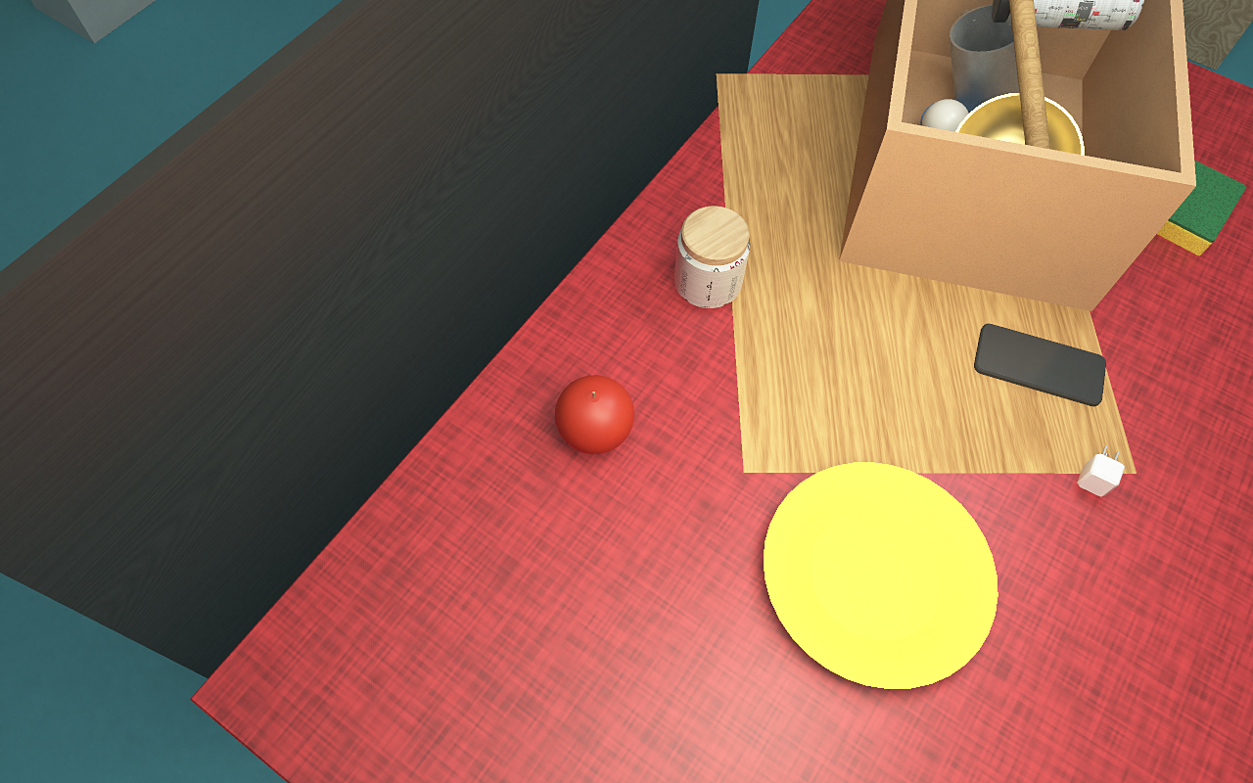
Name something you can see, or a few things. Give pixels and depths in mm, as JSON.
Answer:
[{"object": "mug", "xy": [982, 68], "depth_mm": 1116}, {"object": "plug", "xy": [1101, 474], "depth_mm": 938}]

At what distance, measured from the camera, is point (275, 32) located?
2.60 metres

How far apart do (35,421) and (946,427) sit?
2.884 feet

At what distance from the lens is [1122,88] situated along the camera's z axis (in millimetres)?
1100

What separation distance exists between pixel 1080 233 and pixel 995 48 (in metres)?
0.35

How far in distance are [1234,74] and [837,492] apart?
7.919 feet

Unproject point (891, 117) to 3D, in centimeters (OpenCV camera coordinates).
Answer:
(26.8, -27.7, 92.4)

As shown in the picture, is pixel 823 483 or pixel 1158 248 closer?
pixel 823 483

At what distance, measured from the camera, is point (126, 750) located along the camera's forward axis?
169.1 centimetres

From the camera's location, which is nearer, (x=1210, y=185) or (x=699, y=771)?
(x=699, y=771)

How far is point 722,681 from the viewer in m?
0.87

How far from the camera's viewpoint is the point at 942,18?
4.027ft

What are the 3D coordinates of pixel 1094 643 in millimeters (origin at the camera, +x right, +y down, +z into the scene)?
(458, 247, 894)

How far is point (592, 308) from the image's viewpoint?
1073 millimetres

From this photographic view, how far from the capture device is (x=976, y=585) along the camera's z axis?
2.968 ft

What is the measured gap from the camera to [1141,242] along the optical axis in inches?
38.04

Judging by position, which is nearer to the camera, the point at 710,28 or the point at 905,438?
the point at 905,438

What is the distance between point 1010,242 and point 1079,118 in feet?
1.12
